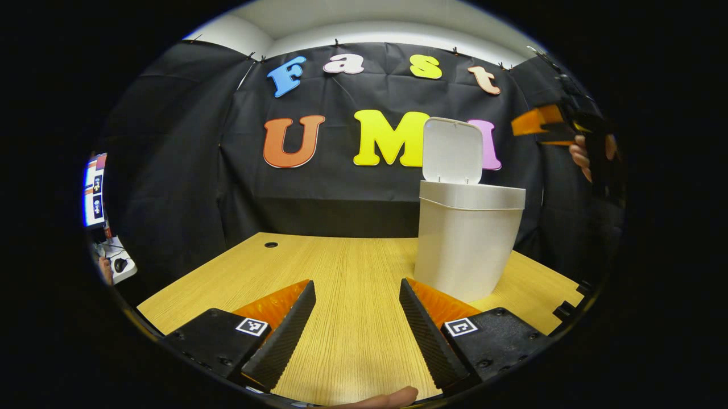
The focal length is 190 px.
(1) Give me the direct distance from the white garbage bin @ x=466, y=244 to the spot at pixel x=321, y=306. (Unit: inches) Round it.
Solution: Roughly 11 inches.
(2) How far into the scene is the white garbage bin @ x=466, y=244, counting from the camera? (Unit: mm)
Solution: Roughly 254 millimetres.
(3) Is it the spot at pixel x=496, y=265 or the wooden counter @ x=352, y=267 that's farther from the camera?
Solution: The wooden counter @ x=352, y=267.
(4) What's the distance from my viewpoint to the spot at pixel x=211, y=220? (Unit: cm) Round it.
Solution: Roughly 65 centimetres.
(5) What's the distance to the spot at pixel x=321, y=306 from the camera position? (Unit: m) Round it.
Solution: Roughly 0.30 metres.
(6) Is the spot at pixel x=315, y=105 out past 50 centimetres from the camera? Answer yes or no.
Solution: Yes.
